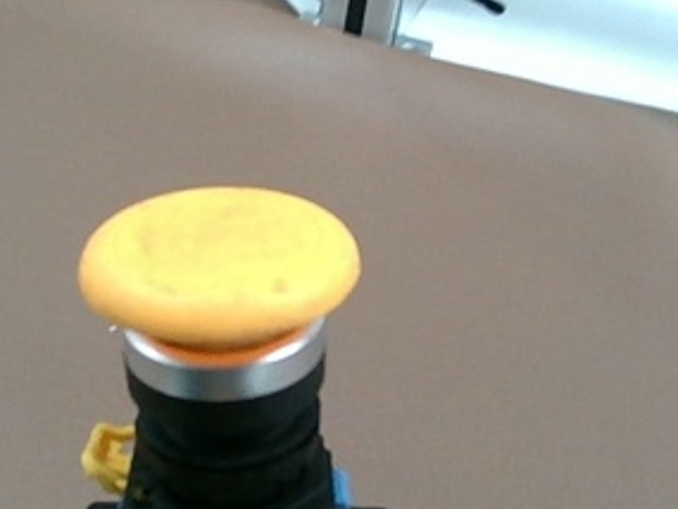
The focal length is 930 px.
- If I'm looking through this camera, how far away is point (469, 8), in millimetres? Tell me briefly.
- Relative to the camera, point (469, 8) sits at a depth of 640 millimetres.
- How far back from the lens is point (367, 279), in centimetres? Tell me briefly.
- The estimated depth of point (367, 279) from the camera is 35 centimetres.
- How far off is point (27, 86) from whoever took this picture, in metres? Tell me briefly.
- From where the picture was taken, point (27, 86) is about 0.44 metres away.
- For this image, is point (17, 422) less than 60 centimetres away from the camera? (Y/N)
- Y
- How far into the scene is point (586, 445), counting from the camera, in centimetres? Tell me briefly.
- Along the camera's viewing axis, point (586, 445) is 30 centimetres out.
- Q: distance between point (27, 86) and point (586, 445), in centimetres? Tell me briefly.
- The distance from point (27, 86) to point (586, 445) is 30 centimetres.
